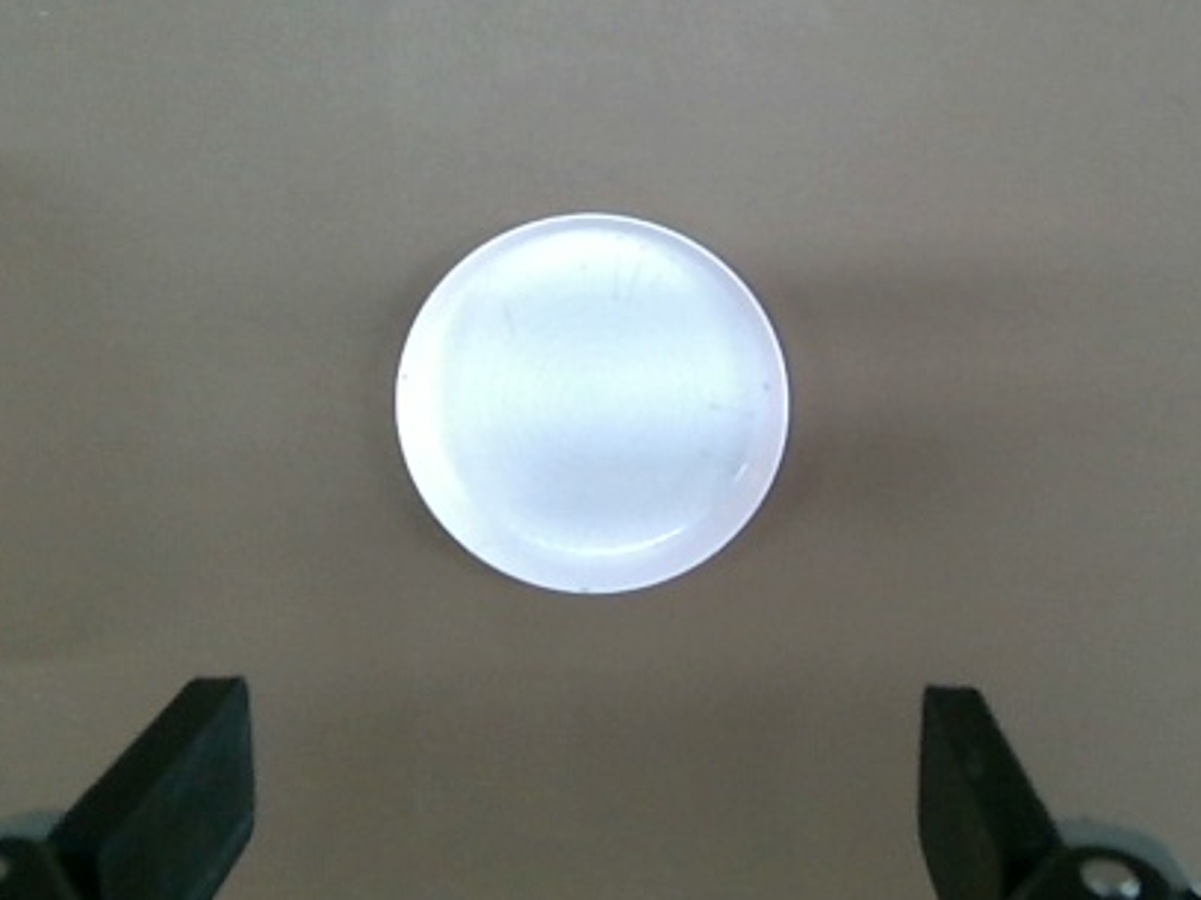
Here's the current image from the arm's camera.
Operator: How wide should I open the fingers to get around the small white plate at (591, 373)?
Robot: 0.184 metres
Operator: Guess how far the small white plate at (591, 373) is from the lens.
Robot: 0.552 metres
